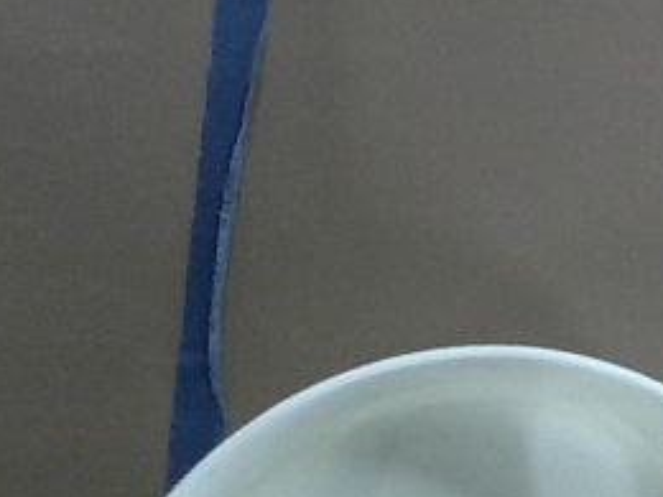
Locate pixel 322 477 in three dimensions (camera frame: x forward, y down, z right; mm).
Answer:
(207, 39, -1)

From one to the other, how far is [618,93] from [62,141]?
102 mm

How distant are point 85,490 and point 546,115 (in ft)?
0.348

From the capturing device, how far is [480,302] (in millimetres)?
217

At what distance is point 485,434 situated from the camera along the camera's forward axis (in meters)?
0.207

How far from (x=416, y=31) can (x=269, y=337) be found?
62mm

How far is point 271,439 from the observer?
0.196 metres

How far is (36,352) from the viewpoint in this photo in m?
0.222

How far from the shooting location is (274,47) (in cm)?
22.0

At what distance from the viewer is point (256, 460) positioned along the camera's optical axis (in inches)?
7.79

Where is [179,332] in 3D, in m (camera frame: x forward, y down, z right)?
(0.220, 0.015, -0.027)

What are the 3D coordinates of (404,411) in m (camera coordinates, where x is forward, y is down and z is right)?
(0.205, 0.028, 0.013)

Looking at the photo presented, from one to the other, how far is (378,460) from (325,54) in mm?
74

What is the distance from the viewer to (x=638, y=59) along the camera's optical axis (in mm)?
216

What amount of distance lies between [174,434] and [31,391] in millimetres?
26

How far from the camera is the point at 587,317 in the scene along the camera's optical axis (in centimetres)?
21.6

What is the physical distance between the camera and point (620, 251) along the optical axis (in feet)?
0.708

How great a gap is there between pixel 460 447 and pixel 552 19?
80 millimetres
